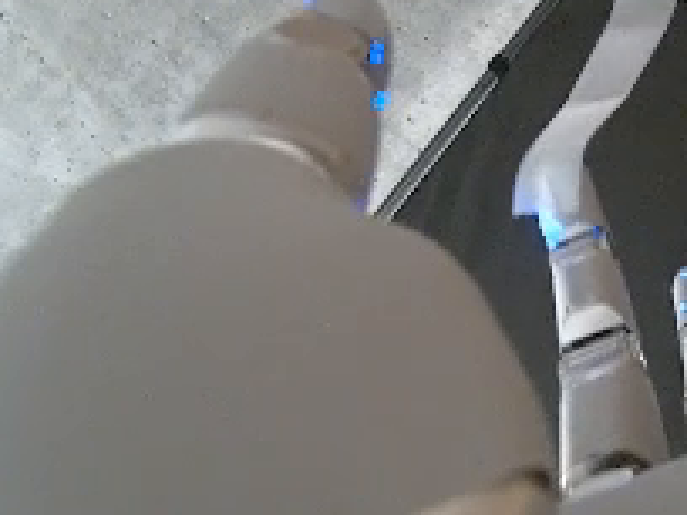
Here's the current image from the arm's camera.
The estimated depth of point x=139, y=119 from the camera is 43.7 inches.
From the camera's viewpoint, the farther of point x=564, y=85 and point x=644, y=230 is point x=564, y=85.
Looking through the camera, point x=500, y=31 is about 42.6 inches away.
